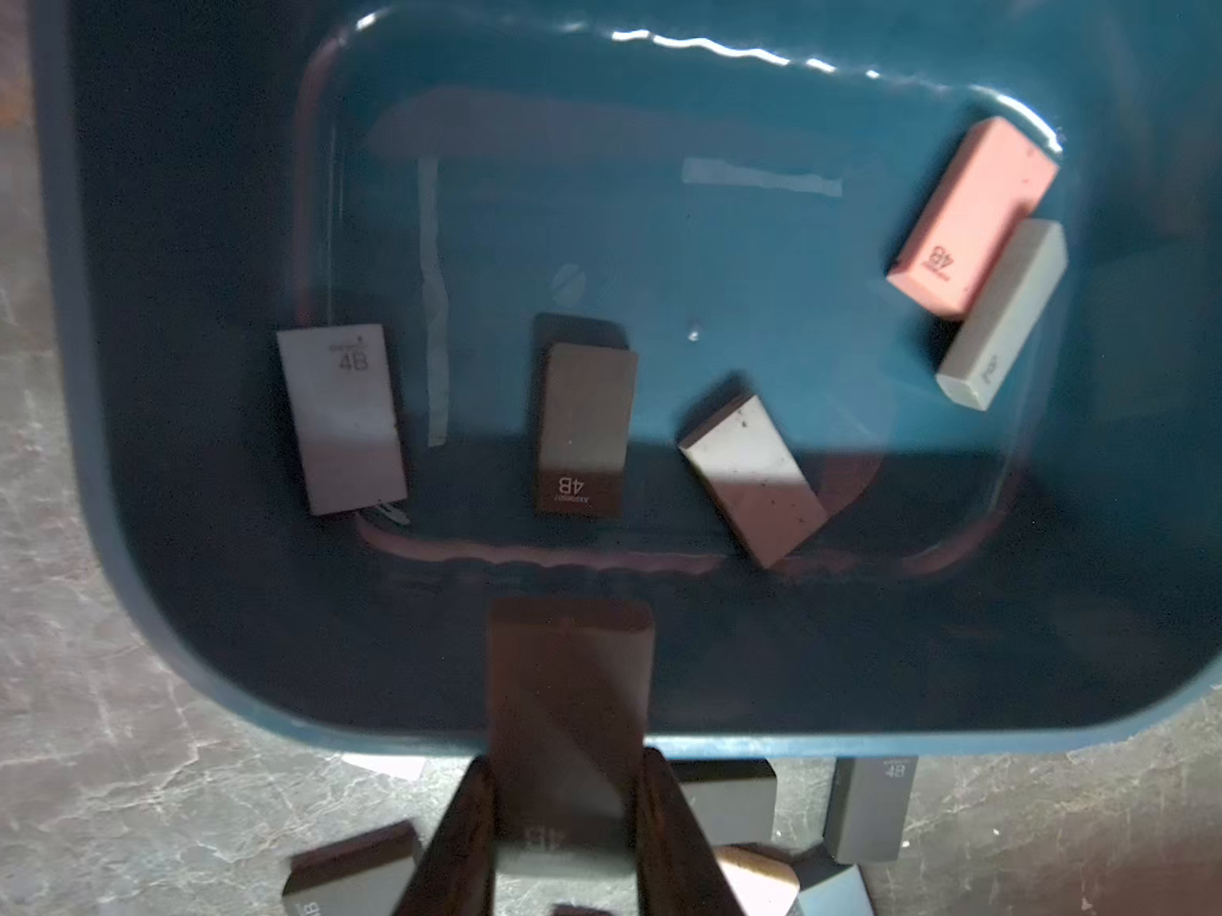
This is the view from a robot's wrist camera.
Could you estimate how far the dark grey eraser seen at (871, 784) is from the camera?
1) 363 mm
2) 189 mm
2)
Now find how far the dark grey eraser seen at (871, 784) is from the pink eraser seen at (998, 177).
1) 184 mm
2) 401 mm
1)
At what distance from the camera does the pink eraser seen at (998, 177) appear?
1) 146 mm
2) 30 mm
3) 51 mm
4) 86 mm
1)
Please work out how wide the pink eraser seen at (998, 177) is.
24 mm
